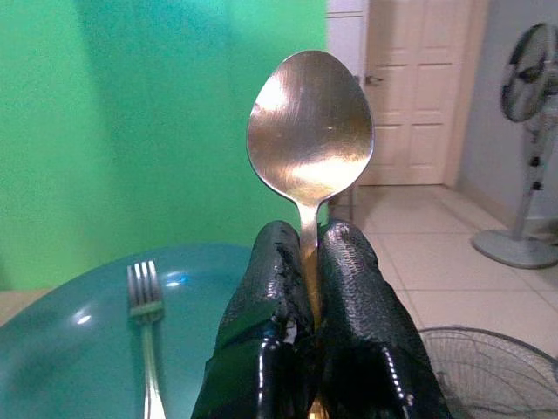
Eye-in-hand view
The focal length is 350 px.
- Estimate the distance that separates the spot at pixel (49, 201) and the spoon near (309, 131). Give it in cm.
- 37.4 cm
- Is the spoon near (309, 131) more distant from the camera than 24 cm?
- no
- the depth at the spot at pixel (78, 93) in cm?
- 34.3 cm
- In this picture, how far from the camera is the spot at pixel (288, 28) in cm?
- 30.9 cm
